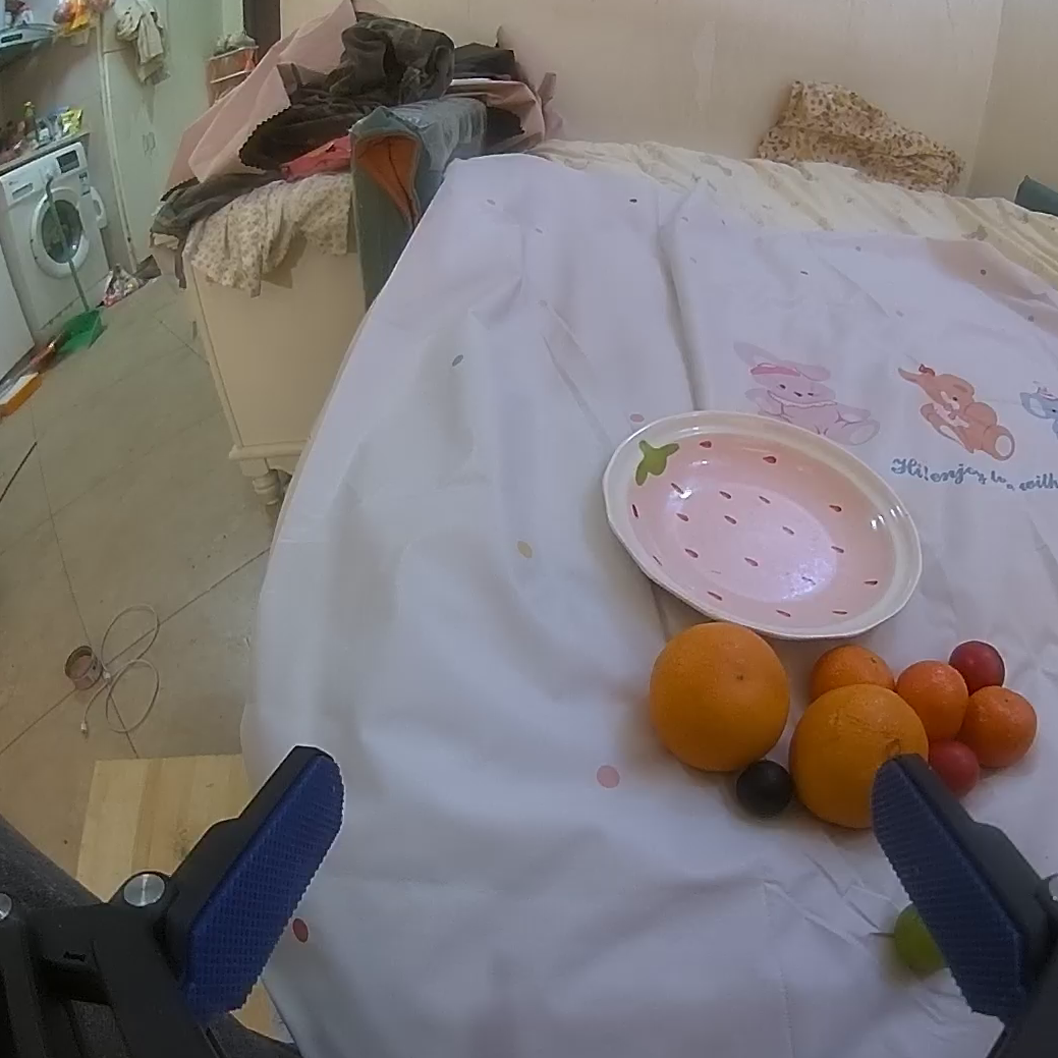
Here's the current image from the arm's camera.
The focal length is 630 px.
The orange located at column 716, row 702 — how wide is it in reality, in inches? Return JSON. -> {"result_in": 2.3}
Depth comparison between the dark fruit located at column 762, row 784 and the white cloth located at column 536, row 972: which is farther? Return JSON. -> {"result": "dark fruit"}
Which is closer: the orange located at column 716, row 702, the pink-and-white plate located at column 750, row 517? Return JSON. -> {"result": "orange"}
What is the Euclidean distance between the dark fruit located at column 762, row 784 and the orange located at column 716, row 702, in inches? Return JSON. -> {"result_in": 1.6}
